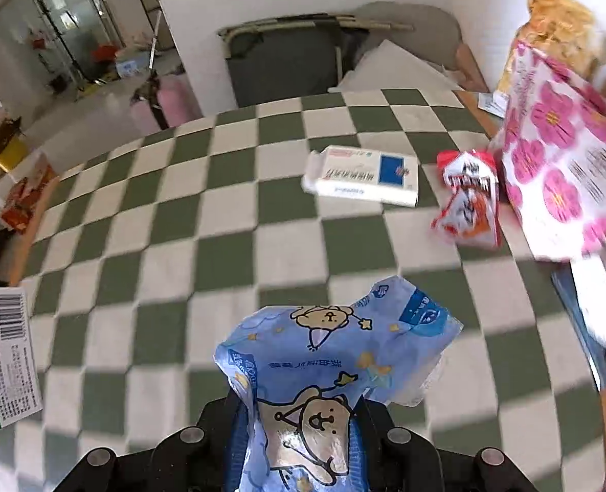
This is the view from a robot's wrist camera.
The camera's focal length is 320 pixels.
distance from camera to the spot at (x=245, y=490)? Looks like 74 mm.
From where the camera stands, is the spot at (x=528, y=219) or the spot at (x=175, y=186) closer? The spot at (x=528, y=219) is nearer.
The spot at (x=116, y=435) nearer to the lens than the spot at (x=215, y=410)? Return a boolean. false
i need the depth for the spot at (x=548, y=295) That's 288 mm.
